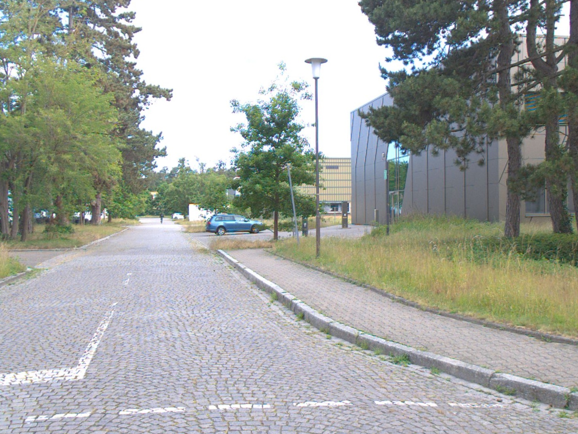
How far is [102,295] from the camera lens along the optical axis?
42.7ft

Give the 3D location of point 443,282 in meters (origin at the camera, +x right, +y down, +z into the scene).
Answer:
(2.57, 1.04, 10.95)

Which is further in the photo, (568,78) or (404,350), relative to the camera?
(568,78)

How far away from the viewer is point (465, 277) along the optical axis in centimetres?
1035

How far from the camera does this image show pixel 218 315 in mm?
10511

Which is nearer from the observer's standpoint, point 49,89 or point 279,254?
point 279,254

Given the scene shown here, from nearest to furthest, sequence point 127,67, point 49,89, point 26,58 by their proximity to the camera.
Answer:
1. point 49,89
2. point 26,58
3. point 127,67

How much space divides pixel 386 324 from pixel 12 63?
26438 millimetres

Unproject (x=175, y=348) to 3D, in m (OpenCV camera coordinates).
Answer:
(-1.32, 1.46, 7.71)

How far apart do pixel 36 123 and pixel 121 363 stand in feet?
78.7

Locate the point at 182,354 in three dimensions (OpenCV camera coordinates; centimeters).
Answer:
(-119, 147, 746)

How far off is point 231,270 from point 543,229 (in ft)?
49.0

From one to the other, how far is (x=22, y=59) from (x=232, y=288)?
21048 mm

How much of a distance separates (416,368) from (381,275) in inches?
244

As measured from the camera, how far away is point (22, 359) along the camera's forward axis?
737 centimetres

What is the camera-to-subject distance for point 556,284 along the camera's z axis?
31.2ft

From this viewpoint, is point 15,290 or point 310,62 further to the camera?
point 310,62

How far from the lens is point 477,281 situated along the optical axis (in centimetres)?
1035

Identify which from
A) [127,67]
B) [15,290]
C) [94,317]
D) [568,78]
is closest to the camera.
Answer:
[94,317]

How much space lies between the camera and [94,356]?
291 inches

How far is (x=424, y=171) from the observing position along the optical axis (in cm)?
4401

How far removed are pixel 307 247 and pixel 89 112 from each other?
45.3 feet

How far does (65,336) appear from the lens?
860 cm
